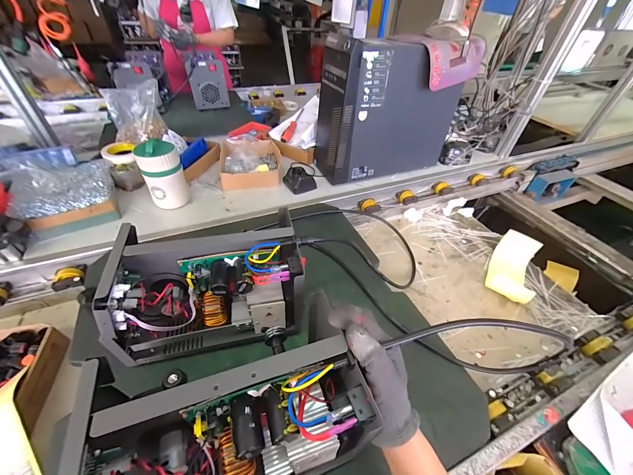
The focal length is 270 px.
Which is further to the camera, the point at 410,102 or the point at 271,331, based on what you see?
the point at 410,102

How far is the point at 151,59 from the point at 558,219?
6.187 feet

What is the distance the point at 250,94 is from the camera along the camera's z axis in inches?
64.87

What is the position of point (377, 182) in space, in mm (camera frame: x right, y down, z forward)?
(209, -189, 924)

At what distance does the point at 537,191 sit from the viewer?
1075 millimetres

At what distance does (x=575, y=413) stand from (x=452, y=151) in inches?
32.44

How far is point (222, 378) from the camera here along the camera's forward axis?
25.5cm

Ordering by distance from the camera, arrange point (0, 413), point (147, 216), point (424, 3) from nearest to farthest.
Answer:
point (0, 413)
point (147, 216)
point (424, 3)

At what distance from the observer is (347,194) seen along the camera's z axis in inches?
32.63

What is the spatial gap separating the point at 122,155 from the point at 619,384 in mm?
1247

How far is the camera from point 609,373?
1.497 feet

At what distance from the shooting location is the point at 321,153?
3.128 ft

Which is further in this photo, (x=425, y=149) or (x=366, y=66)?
(x=425, y=149)

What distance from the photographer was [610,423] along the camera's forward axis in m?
0.385

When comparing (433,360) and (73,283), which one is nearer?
(433,360)

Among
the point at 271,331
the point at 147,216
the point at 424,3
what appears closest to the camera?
the point at 271,331

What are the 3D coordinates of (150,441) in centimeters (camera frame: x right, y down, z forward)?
(-17.9, 22.1, 29.1)

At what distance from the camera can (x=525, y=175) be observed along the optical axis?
1090 mm

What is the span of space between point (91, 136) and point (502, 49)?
179.9 cm

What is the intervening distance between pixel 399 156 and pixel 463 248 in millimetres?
355

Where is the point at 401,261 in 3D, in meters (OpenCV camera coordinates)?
(0.234, 0.066, 0.738)

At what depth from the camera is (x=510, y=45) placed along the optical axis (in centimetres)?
97.4

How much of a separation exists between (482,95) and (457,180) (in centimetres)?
45.2
